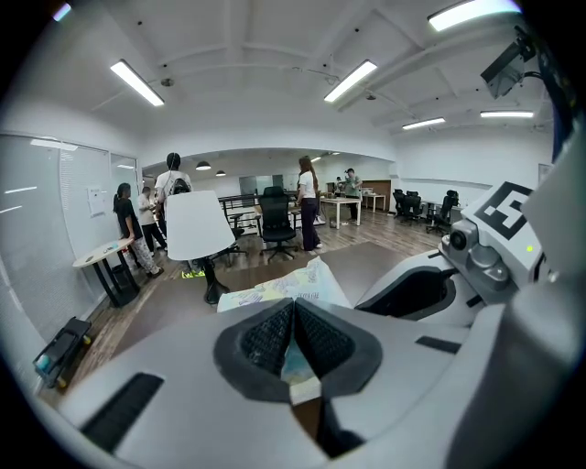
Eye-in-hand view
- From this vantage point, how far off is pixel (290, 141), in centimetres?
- Roughly 306.9cm.
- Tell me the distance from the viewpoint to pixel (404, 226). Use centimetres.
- Roughly 337.0cm from the viewpoint.
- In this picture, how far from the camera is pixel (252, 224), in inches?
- I'd say 139.1in.
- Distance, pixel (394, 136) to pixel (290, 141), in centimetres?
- Roughly 437.9cm.
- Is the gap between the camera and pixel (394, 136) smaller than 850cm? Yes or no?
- Yes.
